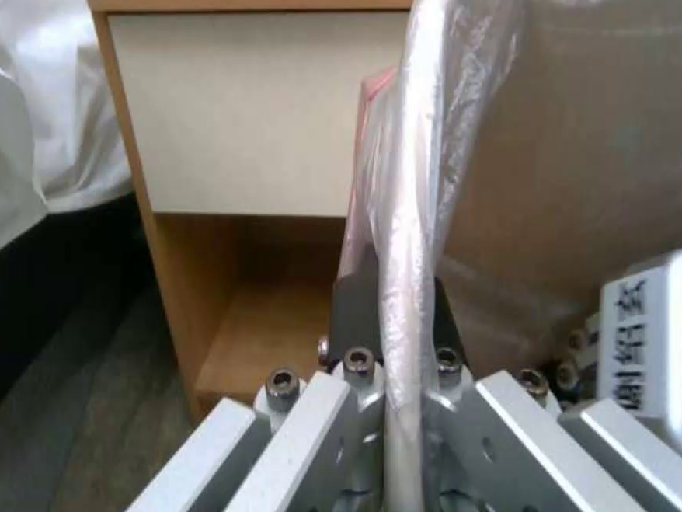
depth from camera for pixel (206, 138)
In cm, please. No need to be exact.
35

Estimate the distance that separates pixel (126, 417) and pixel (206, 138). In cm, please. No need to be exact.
42

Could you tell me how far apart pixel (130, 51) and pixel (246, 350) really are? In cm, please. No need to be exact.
36

